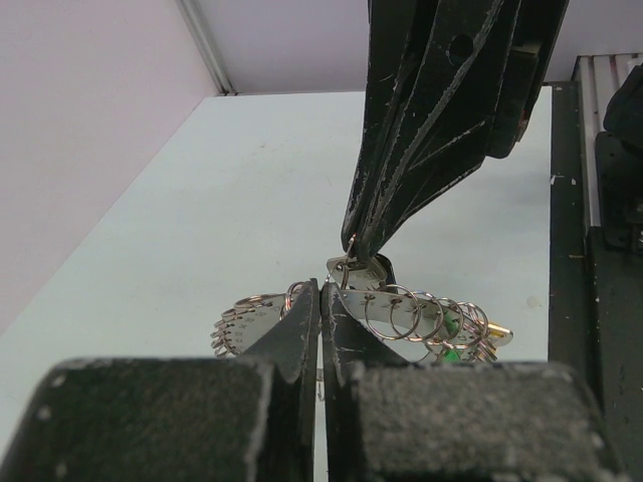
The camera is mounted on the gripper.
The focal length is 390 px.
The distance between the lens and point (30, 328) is 56.3 centimeters.
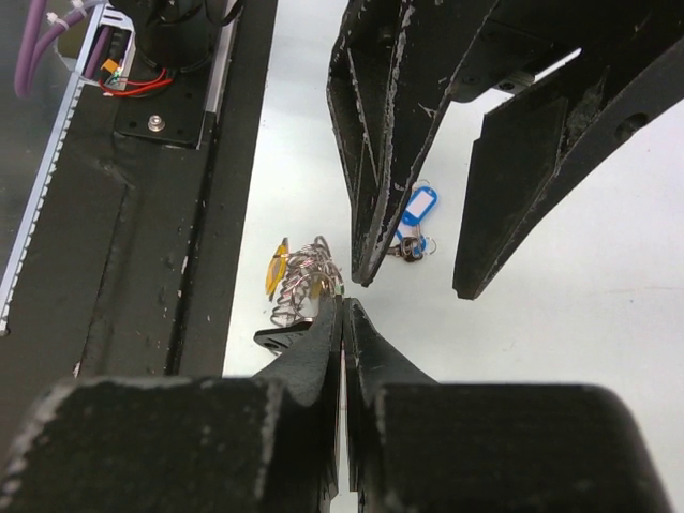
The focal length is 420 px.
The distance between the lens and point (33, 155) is 35.3 centimeters.
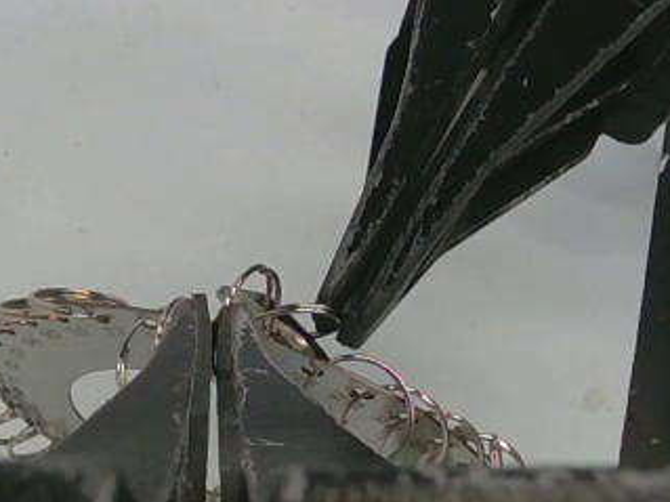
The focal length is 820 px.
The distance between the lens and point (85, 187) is 51.7 centimeters.
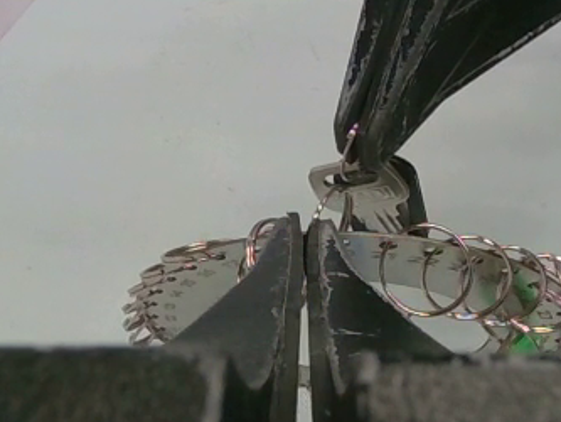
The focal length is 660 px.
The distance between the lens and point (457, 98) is 52.1 centimeters.
